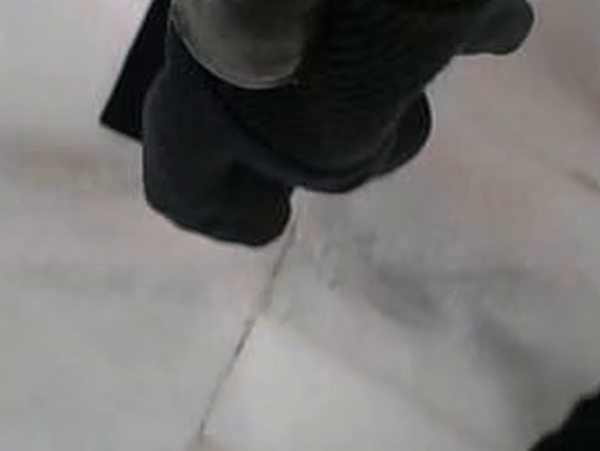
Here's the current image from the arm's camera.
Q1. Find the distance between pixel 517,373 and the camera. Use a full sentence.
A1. The distance from the camera to pixel 517,373 is 70.6 cm.

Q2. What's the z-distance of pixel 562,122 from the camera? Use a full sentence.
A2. Pixel 562,122 sits 65.6 cm from the camera.

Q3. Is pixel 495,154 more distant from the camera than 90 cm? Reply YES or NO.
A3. NO

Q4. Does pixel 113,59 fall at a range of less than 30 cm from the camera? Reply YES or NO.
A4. NO

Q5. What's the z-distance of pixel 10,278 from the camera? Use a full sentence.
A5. The range from the camera to pixel 10,278 is 68.7 cm.

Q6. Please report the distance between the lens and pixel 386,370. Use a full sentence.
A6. The distance from the camera to pixel 386,370 is 70.6 cm.

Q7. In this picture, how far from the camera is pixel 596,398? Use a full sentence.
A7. From the viewpoint of this photo, pixel 596,398 is 71.2 cm away.

